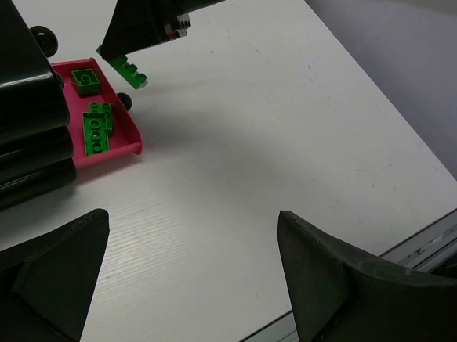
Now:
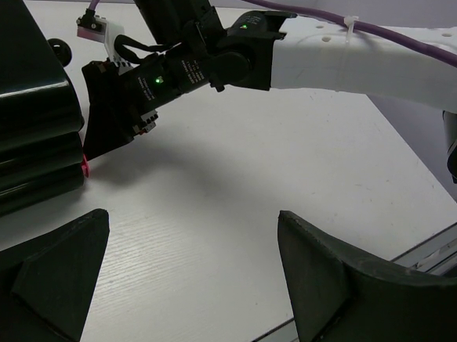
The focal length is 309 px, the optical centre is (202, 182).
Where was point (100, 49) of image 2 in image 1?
[93, 36]
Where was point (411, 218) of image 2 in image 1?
[414, 203]
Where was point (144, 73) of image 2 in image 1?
moved
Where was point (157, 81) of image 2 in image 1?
moved
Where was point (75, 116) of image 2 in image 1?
[62, 110]
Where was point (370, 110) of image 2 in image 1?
[372, 93]
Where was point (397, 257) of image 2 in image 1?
[400, 243]
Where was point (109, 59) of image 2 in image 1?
moved
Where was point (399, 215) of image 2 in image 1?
[402, 201]
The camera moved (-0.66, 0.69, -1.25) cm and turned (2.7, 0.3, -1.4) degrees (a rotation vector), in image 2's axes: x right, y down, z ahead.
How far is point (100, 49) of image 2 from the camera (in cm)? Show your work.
Match in image 1: (93, 36)
Lens distortion: small
With the camera's turn undone = (93, 36) rotated by (-2.7, -0.3, 1.4) degrees = (97, 51)
Shift in x = 97 - 100 = -3 px, too small to triangulate
Estimated depth ≈ 56.9 cm
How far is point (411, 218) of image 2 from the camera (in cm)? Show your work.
Match in image 1: (414, 203)
Lens distortion: small
With the camera's turn undone = (414, 203) rotated by (-2.7, -0.3, 1.4) degrees = (412, 223)
Shift in y = 223 - 218 = 5 px, too small to triangulate
Estimated depth ≈ 58.9 cm
